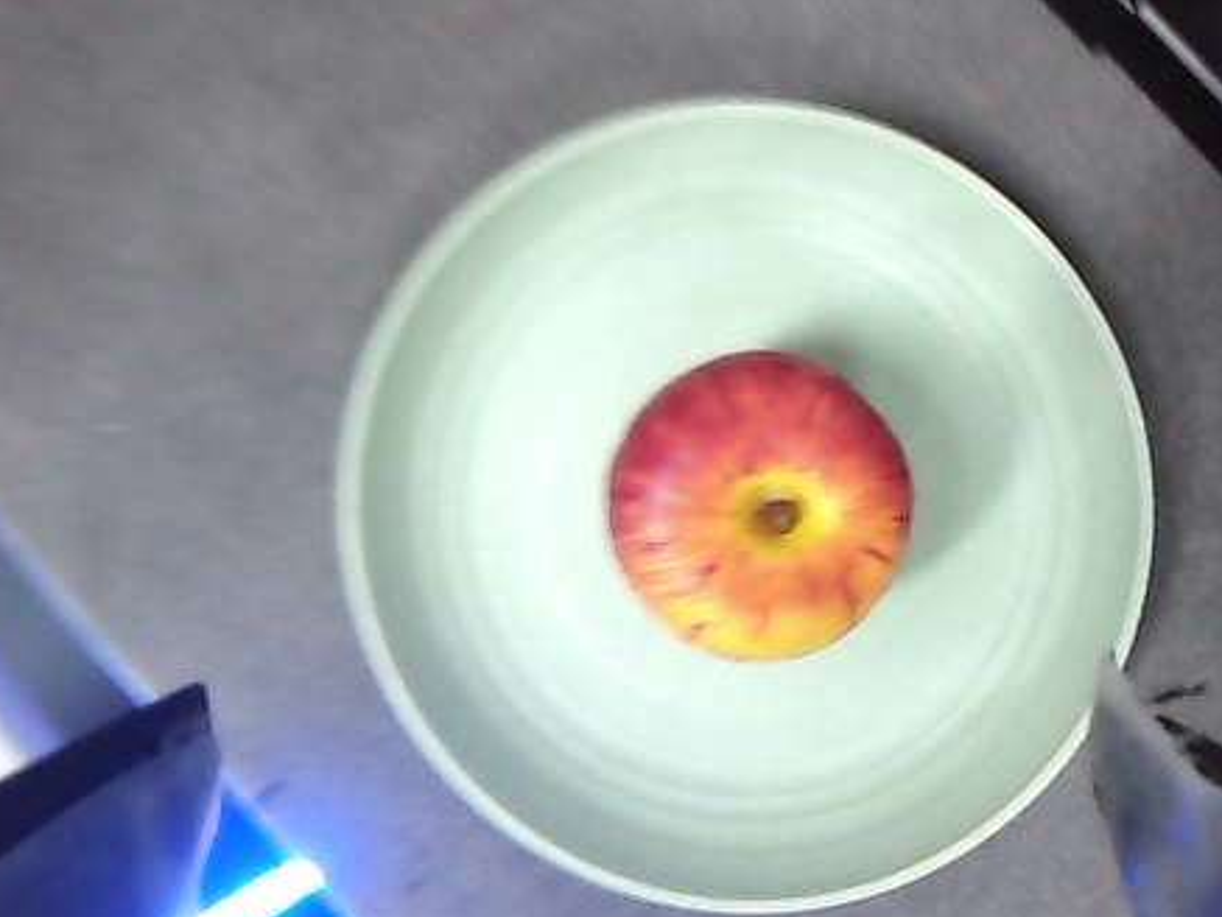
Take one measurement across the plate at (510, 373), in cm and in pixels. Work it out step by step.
True size ≈ 19.8 cm
Edges: (562, 867), (922, 147)
Apparent size = √((922 − 562)² + (867 − 147)²) = 805 px
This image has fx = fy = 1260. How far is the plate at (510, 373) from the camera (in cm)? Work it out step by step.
Depth = focal length × true size ÷ apparent size = 1260 × 19.8 ÷ 805 = 31.0 cm
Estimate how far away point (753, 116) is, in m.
0.31
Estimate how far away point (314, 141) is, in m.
0.34
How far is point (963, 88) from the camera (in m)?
0.33
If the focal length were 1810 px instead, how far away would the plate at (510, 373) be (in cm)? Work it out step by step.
Depth = focal length × true size ÷ apparent size = 1810 × 19.8 ÷ 805 = 44.5 cm
